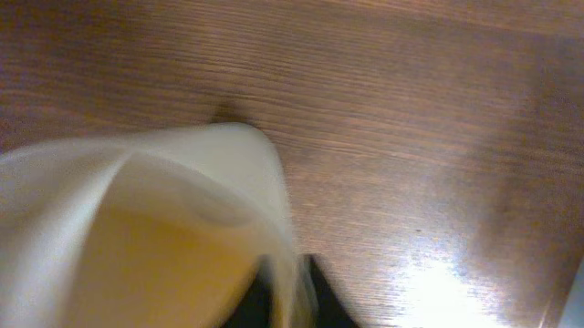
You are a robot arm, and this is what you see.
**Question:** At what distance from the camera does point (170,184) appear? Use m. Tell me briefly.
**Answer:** Looking through the camera, point (170,184) is about 0.230 m away.

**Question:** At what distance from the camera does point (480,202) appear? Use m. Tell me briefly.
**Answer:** Looking through the camera, point (480,202) is about 0.236 m away.

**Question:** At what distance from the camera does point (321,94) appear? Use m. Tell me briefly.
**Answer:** Looking through the camera, point (321,94) is about 0.221 m away.

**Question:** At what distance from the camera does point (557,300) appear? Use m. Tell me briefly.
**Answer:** Looking through the camera, point (557,300) is about 0.254 m away.

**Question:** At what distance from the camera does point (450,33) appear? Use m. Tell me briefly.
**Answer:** Looking through the camera, point (450,33) is about 0.211 m away.

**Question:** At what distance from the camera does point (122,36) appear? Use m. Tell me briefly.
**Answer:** Looking through the camera, point (122,36) is about 0.214 m away.

